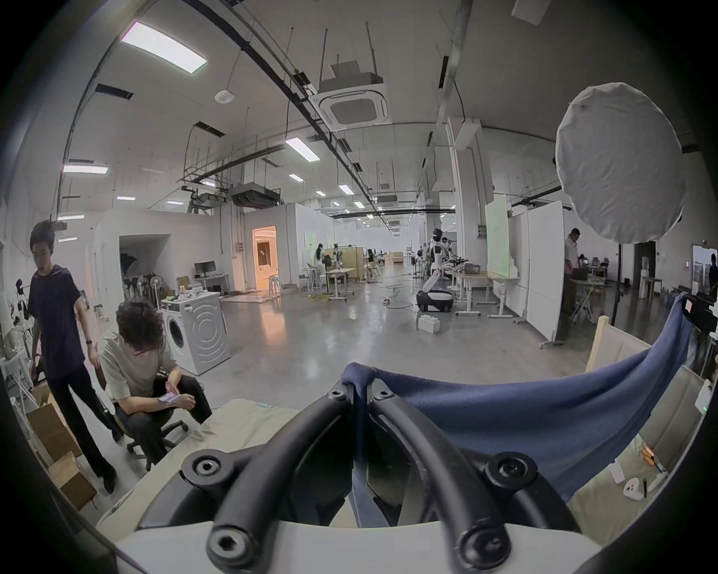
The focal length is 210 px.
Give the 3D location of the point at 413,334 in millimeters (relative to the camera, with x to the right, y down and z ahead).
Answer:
(762, 655, 2892)

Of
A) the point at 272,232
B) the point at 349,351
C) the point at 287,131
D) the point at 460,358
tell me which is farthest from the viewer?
the point at 272,232

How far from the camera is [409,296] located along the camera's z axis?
16.517ft

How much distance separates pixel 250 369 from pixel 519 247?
168.64 inches

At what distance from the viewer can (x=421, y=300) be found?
379.5 centimetres

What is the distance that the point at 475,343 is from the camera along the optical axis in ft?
7.886

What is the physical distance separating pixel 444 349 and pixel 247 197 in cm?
642.3

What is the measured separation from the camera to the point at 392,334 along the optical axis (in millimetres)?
2966

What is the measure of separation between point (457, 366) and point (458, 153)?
551.4 cm

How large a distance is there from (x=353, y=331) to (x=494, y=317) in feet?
7.921

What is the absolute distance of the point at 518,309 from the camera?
9.637ft

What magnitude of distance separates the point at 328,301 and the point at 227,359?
10.378ft

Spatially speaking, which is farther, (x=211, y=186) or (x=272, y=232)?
(x=272, y=232)

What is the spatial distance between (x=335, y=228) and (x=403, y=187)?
3081mm

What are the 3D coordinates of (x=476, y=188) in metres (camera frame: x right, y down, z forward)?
(3.108, -2.655, 4.720)

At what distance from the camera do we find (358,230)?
7.023 meters

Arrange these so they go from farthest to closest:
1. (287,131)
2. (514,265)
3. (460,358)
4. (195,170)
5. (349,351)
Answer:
(195,170), (287,131), (514,265), (349,351), (460,358)

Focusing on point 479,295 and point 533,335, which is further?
point 479,295

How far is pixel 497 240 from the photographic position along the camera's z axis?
130.95 inches

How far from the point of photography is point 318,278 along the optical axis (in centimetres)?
639.0

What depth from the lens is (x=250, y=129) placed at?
12.332ft

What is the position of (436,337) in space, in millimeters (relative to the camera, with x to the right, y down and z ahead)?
(1058, 674, 2731)

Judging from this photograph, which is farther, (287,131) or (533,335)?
(287,131)
